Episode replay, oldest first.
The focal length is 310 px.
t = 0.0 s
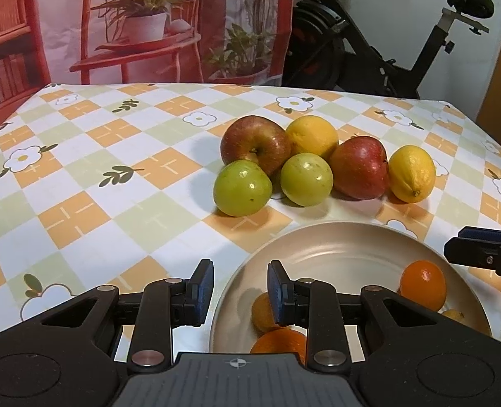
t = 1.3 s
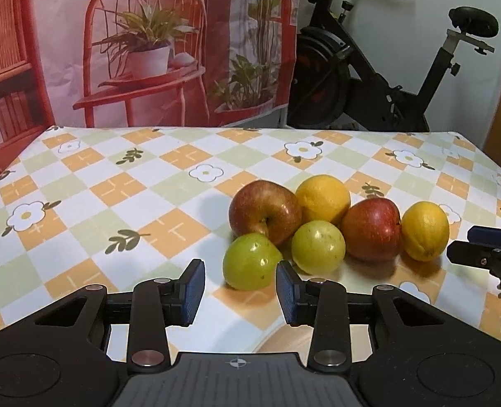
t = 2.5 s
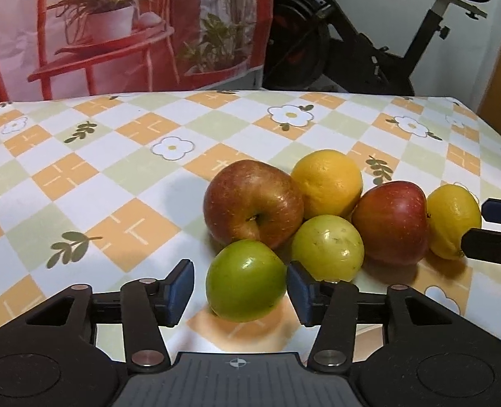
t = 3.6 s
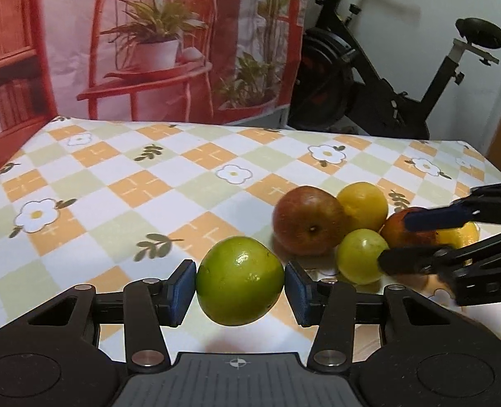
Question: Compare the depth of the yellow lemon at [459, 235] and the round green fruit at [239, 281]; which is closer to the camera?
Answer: the round green fruit

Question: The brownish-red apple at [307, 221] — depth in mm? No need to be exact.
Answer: 252 millimetres

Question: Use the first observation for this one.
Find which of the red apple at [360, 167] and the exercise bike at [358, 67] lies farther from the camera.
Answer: the exercise bike

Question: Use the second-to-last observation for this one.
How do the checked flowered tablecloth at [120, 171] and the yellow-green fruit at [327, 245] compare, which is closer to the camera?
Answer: the yellow-green fruit

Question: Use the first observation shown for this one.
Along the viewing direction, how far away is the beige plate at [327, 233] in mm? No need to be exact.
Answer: 230 millimetres

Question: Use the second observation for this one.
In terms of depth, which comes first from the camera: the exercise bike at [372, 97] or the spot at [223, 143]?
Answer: the spot at [223, 143]

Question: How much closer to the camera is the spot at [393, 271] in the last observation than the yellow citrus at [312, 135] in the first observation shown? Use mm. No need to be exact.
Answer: 103 millimetres

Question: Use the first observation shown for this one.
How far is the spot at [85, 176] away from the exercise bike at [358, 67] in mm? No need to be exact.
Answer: 1256 millimetres

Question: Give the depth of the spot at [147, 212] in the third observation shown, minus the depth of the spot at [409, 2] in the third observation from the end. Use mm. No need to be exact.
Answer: -838 millimetres

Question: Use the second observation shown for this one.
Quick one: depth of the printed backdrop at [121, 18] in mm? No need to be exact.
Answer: 655 millimetres

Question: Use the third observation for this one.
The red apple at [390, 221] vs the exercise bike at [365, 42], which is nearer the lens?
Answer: the red apple

